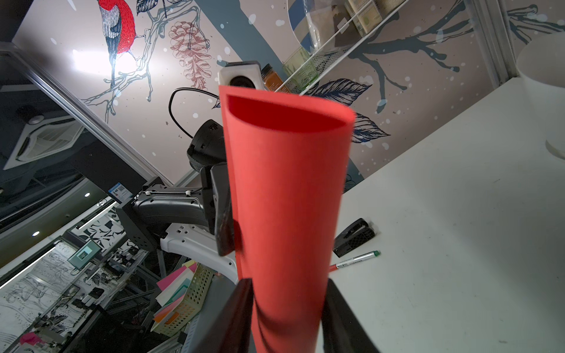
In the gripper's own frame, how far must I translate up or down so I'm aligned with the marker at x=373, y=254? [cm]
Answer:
24.9 centimeters down
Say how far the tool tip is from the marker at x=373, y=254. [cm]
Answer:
40.4 centimeters
